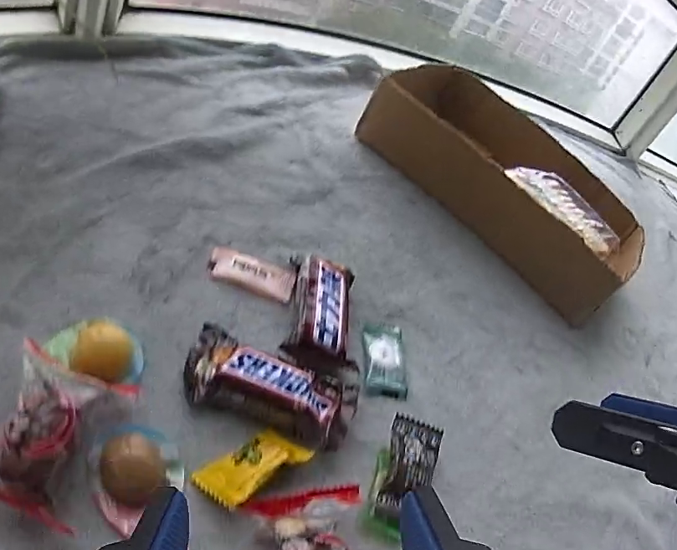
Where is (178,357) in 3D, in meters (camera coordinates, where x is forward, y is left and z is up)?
(0.229, 0.074, -0.037)

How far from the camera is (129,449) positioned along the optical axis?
176 millimetres

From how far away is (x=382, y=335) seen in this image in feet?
0.939

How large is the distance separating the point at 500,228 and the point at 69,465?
1.094ft

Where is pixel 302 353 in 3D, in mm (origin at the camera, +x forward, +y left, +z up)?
(245, 17, -38)

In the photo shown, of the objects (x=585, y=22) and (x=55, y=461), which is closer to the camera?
(x=55, y=461)

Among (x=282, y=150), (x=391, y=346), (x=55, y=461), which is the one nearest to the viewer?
(x=55, y=461)

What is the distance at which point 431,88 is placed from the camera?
1.623 feet

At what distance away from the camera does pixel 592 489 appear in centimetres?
27.7

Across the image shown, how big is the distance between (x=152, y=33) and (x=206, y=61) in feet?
0.208

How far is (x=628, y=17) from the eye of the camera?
0.632 meters

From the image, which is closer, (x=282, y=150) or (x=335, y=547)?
(x=335, y=547)

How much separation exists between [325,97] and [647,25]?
597 millimetres

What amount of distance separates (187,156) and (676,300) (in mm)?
560

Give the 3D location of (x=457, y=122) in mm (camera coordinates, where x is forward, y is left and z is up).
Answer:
(531, -128, 167)

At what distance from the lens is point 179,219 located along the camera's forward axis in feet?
0.949

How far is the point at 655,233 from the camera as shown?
64.6 centimetres

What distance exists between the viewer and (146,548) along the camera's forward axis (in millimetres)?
80

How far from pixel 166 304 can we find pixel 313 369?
81mm

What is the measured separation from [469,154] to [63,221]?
28.0 centimetres

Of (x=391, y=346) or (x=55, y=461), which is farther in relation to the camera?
(x=391, y=346)

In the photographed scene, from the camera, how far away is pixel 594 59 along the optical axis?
693 millimetres

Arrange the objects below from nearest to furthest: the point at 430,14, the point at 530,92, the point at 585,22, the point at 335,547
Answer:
the point at 335,547, the point at 430,14, the point at 585,22, the point at 530,92
